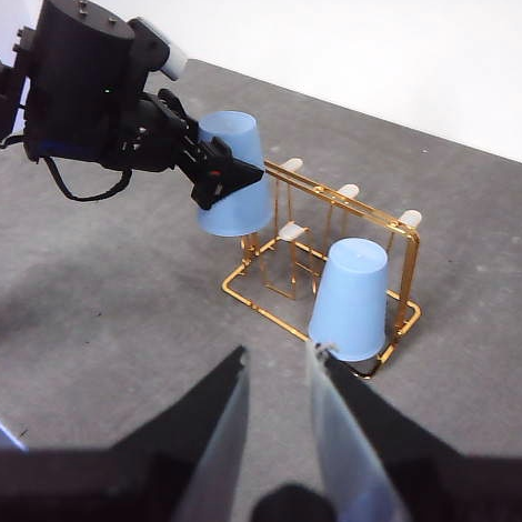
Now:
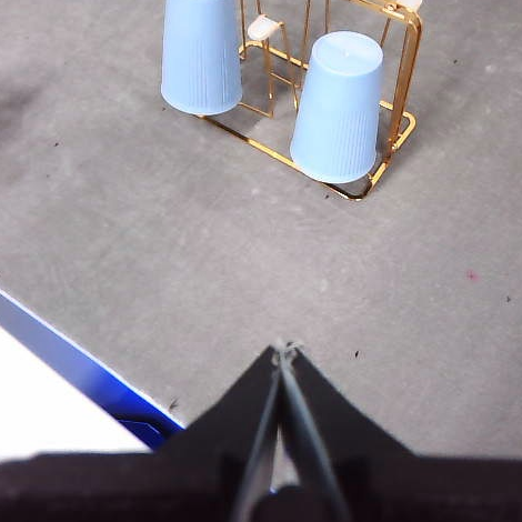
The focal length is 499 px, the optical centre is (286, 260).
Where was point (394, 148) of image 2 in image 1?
[400, 333]
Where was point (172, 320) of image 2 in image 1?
hidden
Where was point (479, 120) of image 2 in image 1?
[474, 312]
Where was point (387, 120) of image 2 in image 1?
[393, 308]
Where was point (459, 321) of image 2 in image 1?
hidden
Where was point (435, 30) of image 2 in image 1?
[432, 235]
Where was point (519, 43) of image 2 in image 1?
[505, 249]
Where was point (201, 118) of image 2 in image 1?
[229, 297]
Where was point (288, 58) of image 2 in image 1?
[310, 250]
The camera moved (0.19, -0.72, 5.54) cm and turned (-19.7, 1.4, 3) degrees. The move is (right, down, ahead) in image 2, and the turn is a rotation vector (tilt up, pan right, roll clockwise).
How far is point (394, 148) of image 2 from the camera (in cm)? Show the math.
Same point in image 1: (400, 333)
Lens distortion: small
Corrected for the turn = (400, 333) rotated by (19.7, -1.4, -3) degrees = (387, 154)
Disparity in x = 387 - 394 = -7 px, too small to triangulate
Depth by eye ~ 52.4 cm
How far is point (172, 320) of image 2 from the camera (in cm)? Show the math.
Same point in image 1: hidden, so can't triangulate
Depth by eye ~ 45.5 cm
